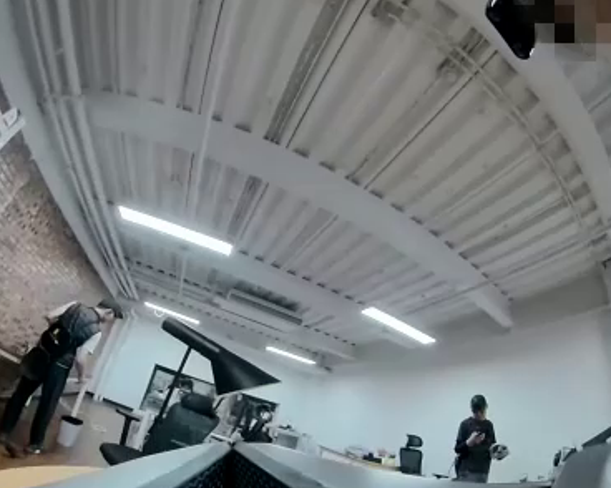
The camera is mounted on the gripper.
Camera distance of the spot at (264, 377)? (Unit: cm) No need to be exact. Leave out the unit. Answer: 46
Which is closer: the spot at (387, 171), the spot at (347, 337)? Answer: spot at (387, 171)
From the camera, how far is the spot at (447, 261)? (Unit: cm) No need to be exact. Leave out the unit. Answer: 253
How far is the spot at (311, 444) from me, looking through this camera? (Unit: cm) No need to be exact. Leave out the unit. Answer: 456
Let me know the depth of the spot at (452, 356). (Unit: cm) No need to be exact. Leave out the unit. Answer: 374
